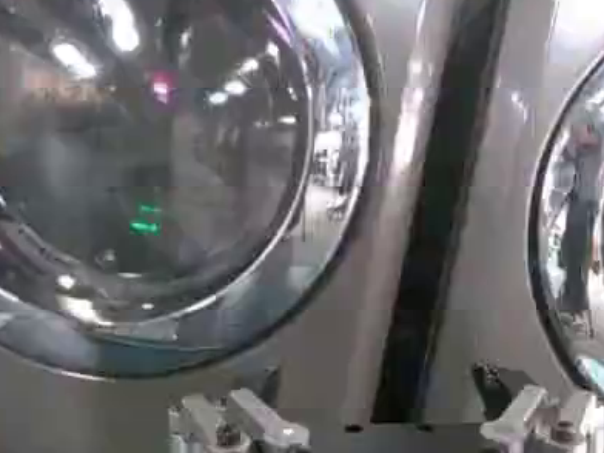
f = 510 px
At what distance from the camera does pixel x=402, y=404 appear? Use cm.
Seen from the camera, pixel x=402, y=404 lies at a depth of 65.8 cm.
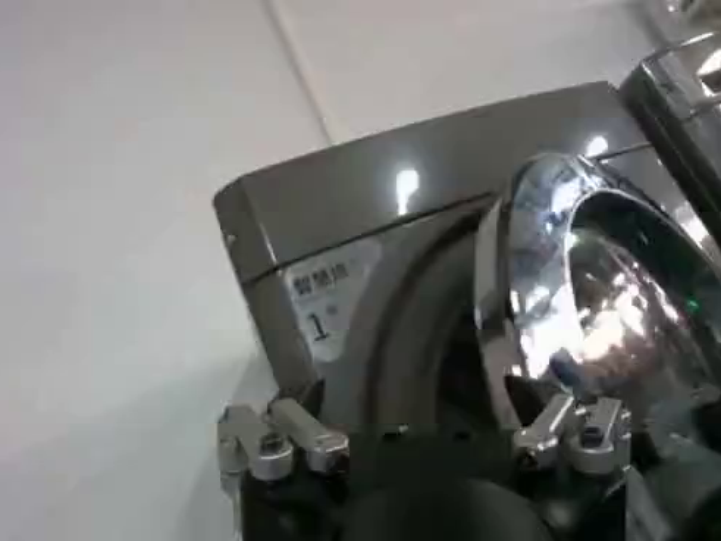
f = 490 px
At what distance from the camera does pixel x=709, y=150 appear? Use cm.
Seen from the camera, pixel x=709, y=150 lies at a depth of 73.8 cm.
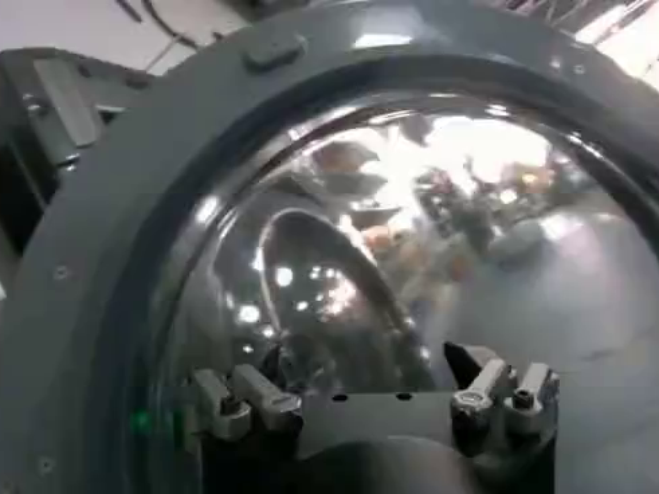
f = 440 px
At what distance from the camera does pixel x=175, y=47 appear? Use cm.
Seen from the camera, pixel x=175, y=47 lies at a depth of 263.2 cm.
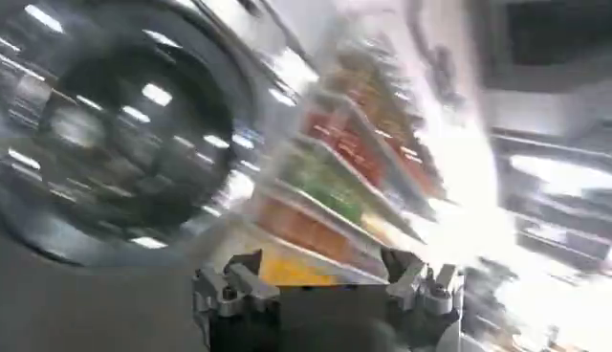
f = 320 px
At what distance from the camera does pixel x=64, y=145 appear? Use cm.
Seen from the camera, pixel x=64, y=145 lies at a depth of 59.7 cm.
